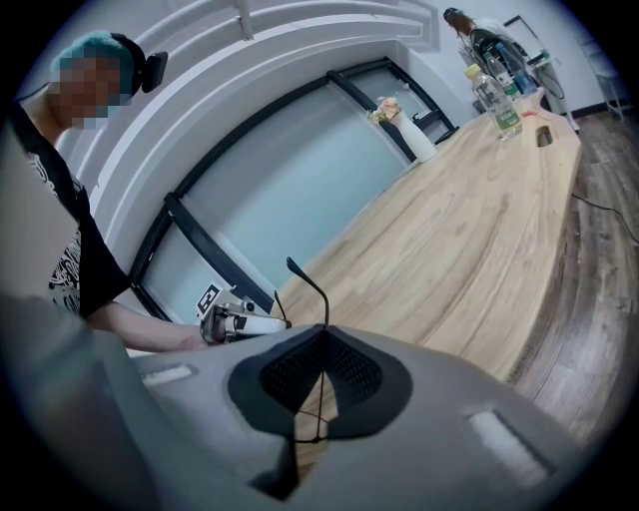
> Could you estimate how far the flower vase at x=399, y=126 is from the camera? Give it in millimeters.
512 mm
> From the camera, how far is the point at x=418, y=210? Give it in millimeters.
279 mm
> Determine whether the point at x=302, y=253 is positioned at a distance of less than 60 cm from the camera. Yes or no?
No
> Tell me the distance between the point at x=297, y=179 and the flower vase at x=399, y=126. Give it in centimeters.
75.1 cm
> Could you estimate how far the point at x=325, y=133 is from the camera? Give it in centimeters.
104.3 cm
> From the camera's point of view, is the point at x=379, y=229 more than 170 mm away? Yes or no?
Yes
